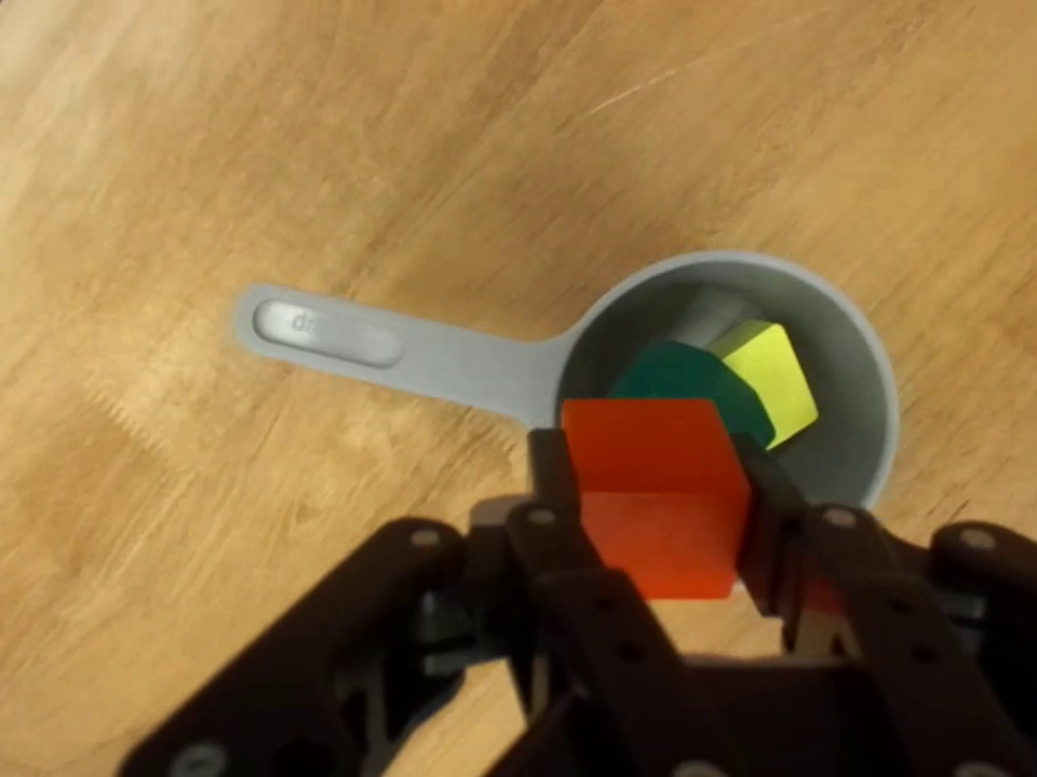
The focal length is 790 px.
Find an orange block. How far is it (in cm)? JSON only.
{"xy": [663, 495], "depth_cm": 14.4}
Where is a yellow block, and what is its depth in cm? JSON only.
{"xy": [778, 379], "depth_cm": 21.6}
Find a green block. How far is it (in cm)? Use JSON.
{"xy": [686, 372], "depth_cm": 20.4}
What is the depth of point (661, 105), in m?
0.243
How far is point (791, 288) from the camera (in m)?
0.202
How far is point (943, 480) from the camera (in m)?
0.251
